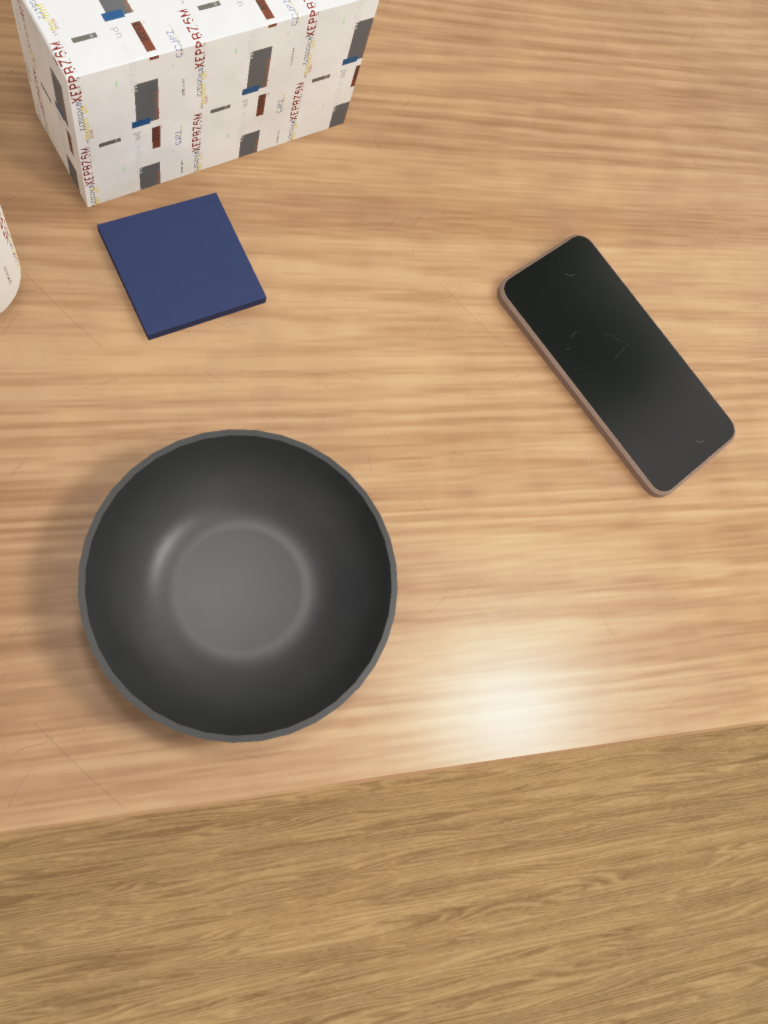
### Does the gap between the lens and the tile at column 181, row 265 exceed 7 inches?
yes

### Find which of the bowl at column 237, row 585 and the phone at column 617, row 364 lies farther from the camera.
The farther one is the phone.

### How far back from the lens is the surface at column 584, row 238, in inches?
Somewhere near 19.7 inches.

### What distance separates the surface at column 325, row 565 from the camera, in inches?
Roughly 16.2 inches.

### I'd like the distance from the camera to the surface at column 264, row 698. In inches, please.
Somewhere near 15.0 inches.

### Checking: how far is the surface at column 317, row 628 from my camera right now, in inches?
Maybe 15.9 inches.

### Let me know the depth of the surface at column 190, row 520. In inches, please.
Around 15.8 inches.

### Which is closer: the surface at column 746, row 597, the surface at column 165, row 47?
The surface at column 165, row 47 is closest.

